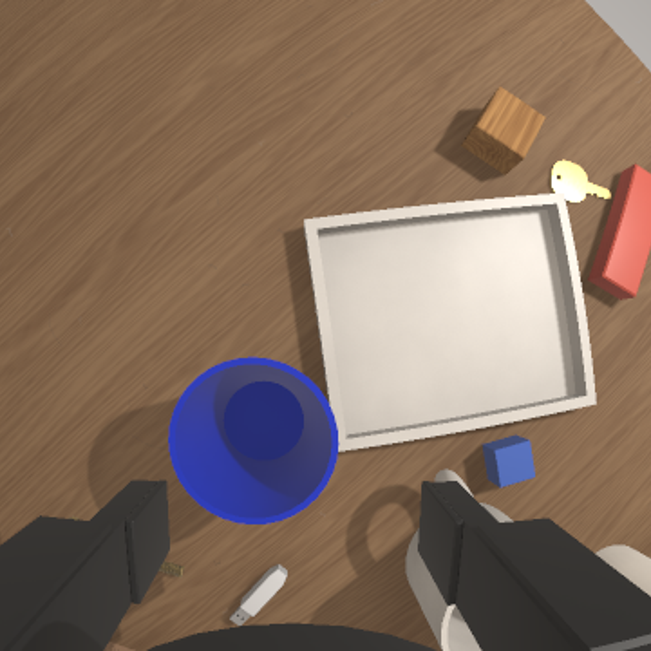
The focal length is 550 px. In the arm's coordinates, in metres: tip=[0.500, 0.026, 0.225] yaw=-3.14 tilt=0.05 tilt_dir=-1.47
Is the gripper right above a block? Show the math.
Block: pixel (503, 131)
Going straight down, the gripper lands at: (296, 439)
Error right in the picture ≈ 0.120 m
Error up in the picture ≈ 0.178 m
Picture right, in the arm's axes = (cos(yaw), sin(yaw)) = (cos(-3.14), sin(-3.14)) = (-1.000, -0.002)
Picture up, in the arm's axes = (-sin(yaw), cos(yaw)) = (0.002, -1.000)
Move = error right * picture right + error up * picture up = 0.120 * (-1.000, -0.002) + 0.178 * (0.002, -1.000) = (-0.120, -0.178) m
Goal = tip + move = (0.500, 0.026) + (-0.120, -0.178) = (0.380, -0.152) m
Distance to move = sqrt((-0.120)^2 + (-0.178)^2) = 0.215 m
Lined up (within 0.02 m)? 0.215 >= 0.02, so no
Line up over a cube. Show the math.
Cube: pixel (509, 460)
Going straight down, the gripper lands at: (296, 439)
Error right in the picture ≈ 0.122 m
Error up in the picture ≈ -0.011 m
Picture right, in the arm's axes = (cos(yaw), sin(yaw)) = (cos(-3.14), sin(-3.14)) = (-1.000, -0.002)
Picture up, in the arm's axes = (-sin(yaw), cos(yaw)) = (0.002, -1.000)
Move = error right * picture right + error up * picture up = 0.122 * (-1.000, -0.002) + (-0.011) * (0.002, -1.000) = (-0.122, 0.011) m
Goal = tip + move = (0.500, 0.026) + (-0.122, 0.011) = (0.378, 0.037) m
Distance to move = sqrt((-0.122)^2 + 0.011^2) = 0.122 m
Lined up already (within 0.02 m)? 0.122 >= 0.02, so no
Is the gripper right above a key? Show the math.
Key: pixel (574, 183)
Going straight down, the gripper lands at: (296, 439)
Error right in the picture ≈ 0.182 m
Error up in the picture ≈ 0.160 m
Picture right, in the arm's axes = (cos(yaw), sin(yaw)) = (cos(-3.14), sin(-3.14)) = (-1.000, -0.002)
Picture up, in the arm's axes = (-sin(yaw), cos(yaw)) = (0.002, -1.000)
Move = error right * picture right + error up * picture up = 0.182 * (-1.000, -0.002) + 0.160 * (0.002, -1.000) = (-0.182, -0.160) m
Goal = tip + move = (0.500, 0.026) + (-0.182, -0.160) = (0.318, -0.134) m
Distance to move = sqrt((-0.182)^2 + (-0.160)^2) = 0.242 m
Lined up (within 0.02 m)? 0.242 >= 0.02, so no
